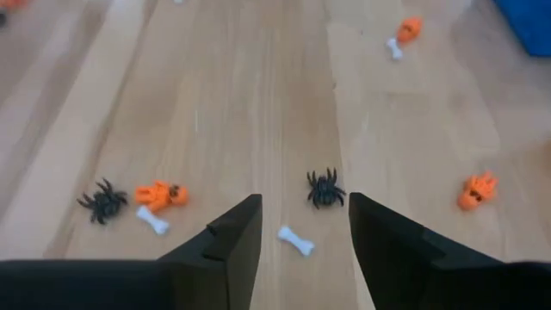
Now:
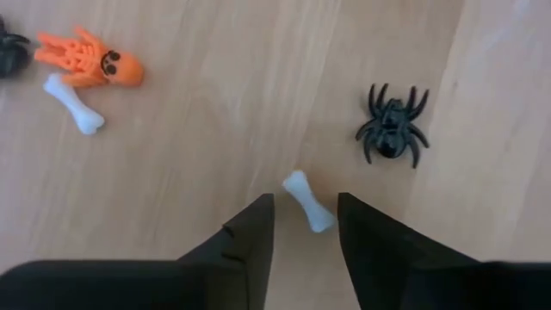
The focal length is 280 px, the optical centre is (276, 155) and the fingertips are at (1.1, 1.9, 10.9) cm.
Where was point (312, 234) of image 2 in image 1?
[303, 257]
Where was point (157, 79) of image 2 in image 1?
[196, 197]
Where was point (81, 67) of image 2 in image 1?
[158, 198]
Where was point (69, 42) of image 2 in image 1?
[151, 187]
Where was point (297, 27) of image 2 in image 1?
[263, 153]
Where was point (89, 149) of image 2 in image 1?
[162, 243]
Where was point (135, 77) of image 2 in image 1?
[185, 197]
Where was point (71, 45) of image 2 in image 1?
[153, 188]
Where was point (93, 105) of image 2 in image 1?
[162, 218]
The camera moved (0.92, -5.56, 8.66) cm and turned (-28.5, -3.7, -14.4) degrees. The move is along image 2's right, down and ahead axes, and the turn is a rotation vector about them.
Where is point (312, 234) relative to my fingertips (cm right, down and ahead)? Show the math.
In image 1: (303, 257)
Lens distortion: small
Corrected for the turn = (303, 257) rotated by (28.5, 3.7, 14.4) degrees = (312, 120)
Disparity in y = 120 - 234 = -114 px
Pixels from centre = 120 - 155 = -35 px
Depth = (focal length * move down - pixels from centre * move ahead) / disparity = (280 * (-5.56) - (-35) * 8.66) / (-114) = (-1556.8 - (-303.1)) / (-114) = -1253.7 / (-114) = 11.0 cm
Right of the camera = (x - centre x) * depth / focal length = (312 - 276) * 11.0 / 280 = 1.4 cm
Down from the camera = (y - centre y) * depth / focal length = (234 - 155) * 11.0 / 280 = 3.1 cm
From the fingertips = (right, down, depth) - fingertips = (1.4, 3.1, 11.0) - (1.1, 1.9, 10.9) = (0.3, 1.2, 0.1) cm
Is that point where the fingertips would close? maybe
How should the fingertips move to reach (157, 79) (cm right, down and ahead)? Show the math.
In image 1: (196, 197)
Lens distortion: small
Corrected for the turn = (196, 197) rotated by (28.5, 3.7, 14.4) degrees = (221, 34)
Disparity in x = 221 - 157 = 64 px
Pixels from centre = 221 - 276 = -55 px
Depth = (focal length * move right - pixels from centre * move ahead) / disparity = (280 * 0.92 - (-55) * 8.66) / 64 = (257.6 - (-476.3)) / 64 = 733.9 / 64 = 11.5 cm
Right of the camera = (x - centre x) * depth / focal length = (157 - 276) * 11.5 / 280 = -4.9 cm
Down from the camera = (y - centre y) * depth / focal length = (79 - 155) * 11.5 / 280 = -3.1 cm
From the fingertips = (right, down, depth) - fingertips = (-4.9, -3.1, 11.5) - (1.1, 1.9, 10.9) = (-6.0, -5.0, 0.6) cm
Is that point where the fingertips would close? no
